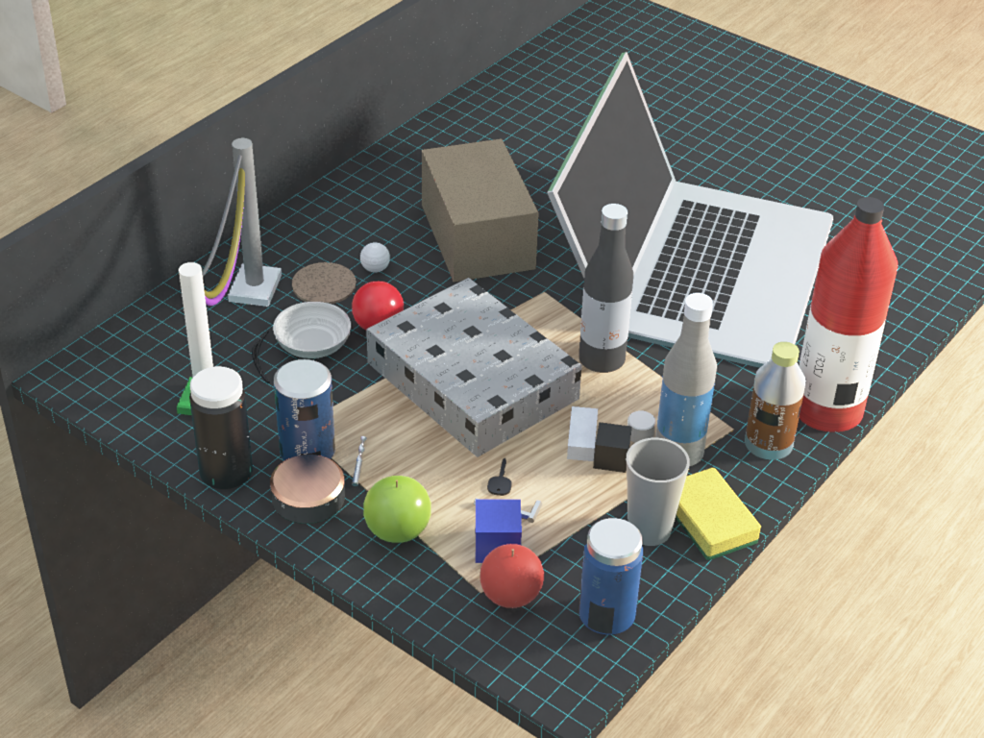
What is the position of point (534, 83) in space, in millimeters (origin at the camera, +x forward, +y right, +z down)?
(2632, 67, -449)

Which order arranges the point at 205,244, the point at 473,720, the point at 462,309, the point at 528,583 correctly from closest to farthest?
1. the point at 528,583
2. the point at 462,309
3. the point at 205,244
4. the point at 473,720

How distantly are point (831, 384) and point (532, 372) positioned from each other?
0.358 m

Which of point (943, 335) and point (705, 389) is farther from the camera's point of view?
point (943, 335)

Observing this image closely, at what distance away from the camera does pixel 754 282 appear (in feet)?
7.381

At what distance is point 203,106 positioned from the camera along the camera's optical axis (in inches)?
147.69

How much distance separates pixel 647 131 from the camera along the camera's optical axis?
92.41 inches

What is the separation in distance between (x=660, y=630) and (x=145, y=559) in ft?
3.182

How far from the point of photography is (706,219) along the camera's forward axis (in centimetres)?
235.2

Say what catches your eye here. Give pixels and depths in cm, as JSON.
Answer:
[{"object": "cylinder", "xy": [641, 426], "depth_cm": 201.4}, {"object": "bottle", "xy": [607, 297], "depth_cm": 204.1}]

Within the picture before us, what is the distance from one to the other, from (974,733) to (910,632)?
0.202m

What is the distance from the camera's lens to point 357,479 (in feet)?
6.445

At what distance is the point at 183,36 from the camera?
3.974 metres

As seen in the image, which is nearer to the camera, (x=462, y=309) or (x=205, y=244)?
(x=462, y=309)

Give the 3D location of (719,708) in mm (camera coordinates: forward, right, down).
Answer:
(2547, 345, 516)

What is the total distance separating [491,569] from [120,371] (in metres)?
0.598

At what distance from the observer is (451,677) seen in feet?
5.857

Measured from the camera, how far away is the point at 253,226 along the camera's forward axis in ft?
7.064
